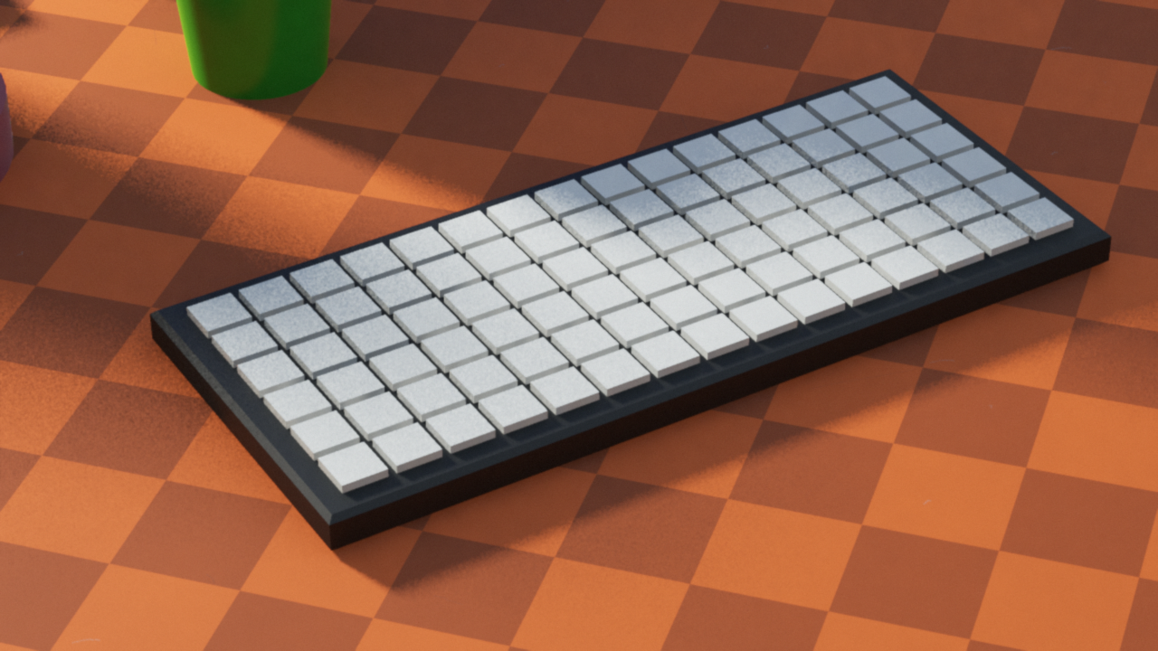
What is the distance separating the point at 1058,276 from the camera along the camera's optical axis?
109.2cm

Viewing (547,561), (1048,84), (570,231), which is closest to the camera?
(547,561)

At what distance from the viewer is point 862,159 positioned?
44.39 inches

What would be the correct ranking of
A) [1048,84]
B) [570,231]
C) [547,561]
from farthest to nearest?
[1048,84]
[570,231]
[547,561]

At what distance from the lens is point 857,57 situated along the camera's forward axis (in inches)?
47.94

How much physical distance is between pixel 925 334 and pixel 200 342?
0.790 feet

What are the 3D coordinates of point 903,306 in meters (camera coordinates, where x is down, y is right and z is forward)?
(-0.006, 0.107, 1.060)

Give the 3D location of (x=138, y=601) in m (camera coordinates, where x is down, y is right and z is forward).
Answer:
(0.083, -0.132, 0.961)

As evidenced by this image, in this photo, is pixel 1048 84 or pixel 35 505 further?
pixel 1048 84

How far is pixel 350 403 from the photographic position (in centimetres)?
101.6

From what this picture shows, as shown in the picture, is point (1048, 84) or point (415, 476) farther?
point (1048, 84)

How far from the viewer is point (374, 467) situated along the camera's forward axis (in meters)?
0.986

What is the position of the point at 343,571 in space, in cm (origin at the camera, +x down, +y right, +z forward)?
(7.5, -7.2, 97.2)

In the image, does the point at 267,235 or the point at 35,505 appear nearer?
the point at 35,505

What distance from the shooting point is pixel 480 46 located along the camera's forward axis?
1226mm

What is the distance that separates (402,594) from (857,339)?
7.38 inches

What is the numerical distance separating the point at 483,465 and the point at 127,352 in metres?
0.145

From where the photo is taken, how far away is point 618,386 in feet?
3.347

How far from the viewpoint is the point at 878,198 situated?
110.7cm

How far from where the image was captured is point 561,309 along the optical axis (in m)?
1.054

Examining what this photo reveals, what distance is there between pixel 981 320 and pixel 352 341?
0.212 m

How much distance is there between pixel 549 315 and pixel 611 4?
0.772 ft

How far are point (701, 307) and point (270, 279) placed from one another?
14.5 cm
